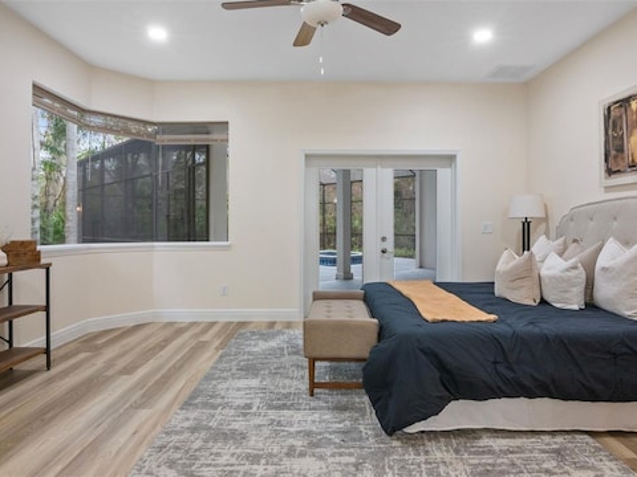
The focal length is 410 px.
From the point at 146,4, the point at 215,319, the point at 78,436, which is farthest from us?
the point at 215,319

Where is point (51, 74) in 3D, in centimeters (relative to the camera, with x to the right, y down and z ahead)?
(-249, -153, 375)

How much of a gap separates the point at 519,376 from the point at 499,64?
3458 mm

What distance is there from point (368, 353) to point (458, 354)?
60cm

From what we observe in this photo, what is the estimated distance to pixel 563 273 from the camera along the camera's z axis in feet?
9.20

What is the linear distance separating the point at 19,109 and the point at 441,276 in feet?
15.1

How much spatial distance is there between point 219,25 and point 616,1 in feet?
10.4

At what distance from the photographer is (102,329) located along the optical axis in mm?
4349

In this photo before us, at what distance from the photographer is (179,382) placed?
2.90 m

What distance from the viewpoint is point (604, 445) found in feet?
6.85

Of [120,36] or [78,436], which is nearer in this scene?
[78,436]

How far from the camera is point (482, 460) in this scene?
1.95m

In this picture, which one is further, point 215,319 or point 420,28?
point 215,319

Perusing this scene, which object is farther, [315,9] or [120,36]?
[120,36]

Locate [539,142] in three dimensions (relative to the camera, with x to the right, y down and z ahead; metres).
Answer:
(2.47, -1.08, 4.60)

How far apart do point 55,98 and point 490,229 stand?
4882 mm

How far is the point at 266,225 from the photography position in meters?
4.84

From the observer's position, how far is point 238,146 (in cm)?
482

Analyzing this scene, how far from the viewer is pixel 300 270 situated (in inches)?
190

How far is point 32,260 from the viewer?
308 cm

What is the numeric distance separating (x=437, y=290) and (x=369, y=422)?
143 cm

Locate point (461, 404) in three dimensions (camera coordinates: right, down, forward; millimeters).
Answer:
(764, 893, 2196)

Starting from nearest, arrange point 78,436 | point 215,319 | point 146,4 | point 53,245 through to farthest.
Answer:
1. point 78,436
2. point 146,4
3. point 53,245
4. point 215,319
